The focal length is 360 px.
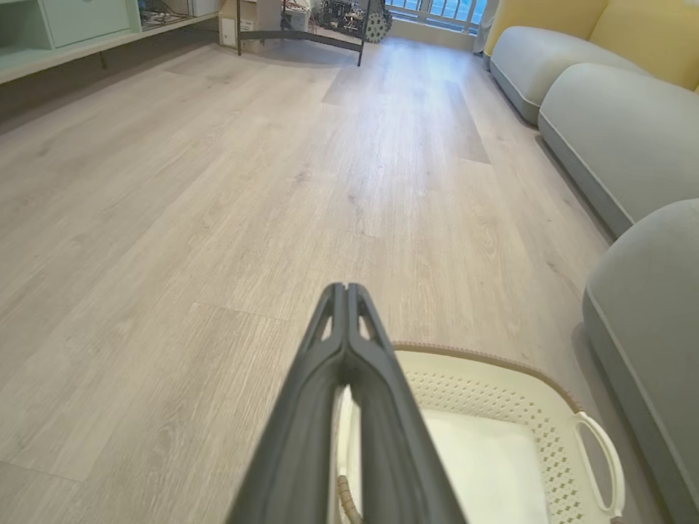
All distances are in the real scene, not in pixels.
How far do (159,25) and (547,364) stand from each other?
1935 millimetres

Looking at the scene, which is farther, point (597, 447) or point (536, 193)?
point (536, 193)

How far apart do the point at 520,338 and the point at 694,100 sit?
1.157m

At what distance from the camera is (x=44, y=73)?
140.8cm

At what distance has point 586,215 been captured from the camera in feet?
3.770

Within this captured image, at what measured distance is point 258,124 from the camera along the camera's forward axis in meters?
1.297

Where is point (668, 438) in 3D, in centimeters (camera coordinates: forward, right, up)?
(45.3, 42.4, -23.6)

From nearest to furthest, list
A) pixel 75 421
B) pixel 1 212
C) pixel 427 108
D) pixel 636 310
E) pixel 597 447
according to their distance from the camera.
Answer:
1. pixel 597 447
2. pixel 75 421
3. pixel 636 310
4. pixel 1 212
5. pixel 427 108

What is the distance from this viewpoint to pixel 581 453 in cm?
41.0

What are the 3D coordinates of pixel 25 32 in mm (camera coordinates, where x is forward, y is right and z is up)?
(1017, -991, 702)

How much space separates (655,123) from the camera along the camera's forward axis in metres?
0.929

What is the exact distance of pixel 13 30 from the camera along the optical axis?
1.017 m

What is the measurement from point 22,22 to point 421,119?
1.452 metres

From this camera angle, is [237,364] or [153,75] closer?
[237,364]

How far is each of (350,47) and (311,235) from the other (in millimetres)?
1795

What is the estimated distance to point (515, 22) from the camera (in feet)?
7.874

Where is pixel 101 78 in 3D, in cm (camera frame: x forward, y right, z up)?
(143.2, -103.6, 76.5)

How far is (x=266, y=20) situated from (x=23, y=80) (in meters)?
1.235

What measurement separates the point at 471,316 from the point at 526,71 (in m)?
1.674

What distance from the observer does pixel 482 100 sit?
2.009 metres

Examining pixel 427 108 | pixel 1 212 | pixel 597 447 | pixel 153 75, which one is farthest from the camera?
pixel 427 108

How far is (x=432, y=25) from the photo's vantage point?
316.5 centimetres
